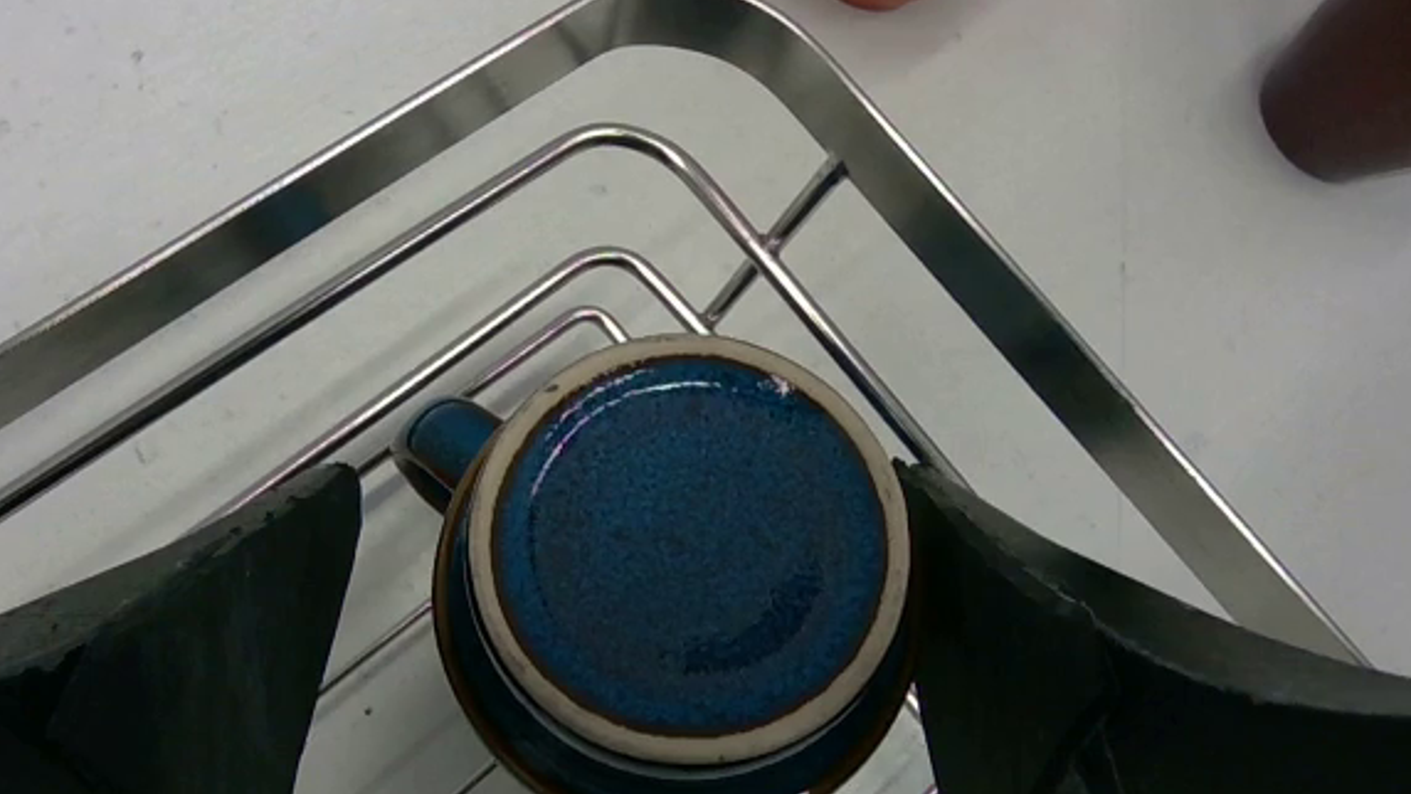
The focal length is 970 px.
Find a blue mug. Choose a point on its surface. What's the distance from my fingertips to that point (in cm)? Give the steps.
Where the fingertips would meet: at (613, 536), depth ≈ 14.8 cm
Blue mug: at (674, 563), depth ≈ 10.5 cm
Forward = object depth − fingertip depth = 10.5 − 14.8 = -4.3 cm
Right of the fingertips ≈ 0.9 cm
Down from the fingertips ≈ -0.4 cm
Distance = √(forward² + right² + down²) = √((-4.3)² + 0.9² + (-0.4)²) = 4.4 cm
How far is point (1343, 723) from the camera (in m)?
0.05
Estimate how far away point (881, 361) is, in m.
0.23
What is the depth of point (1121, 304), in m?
0.25
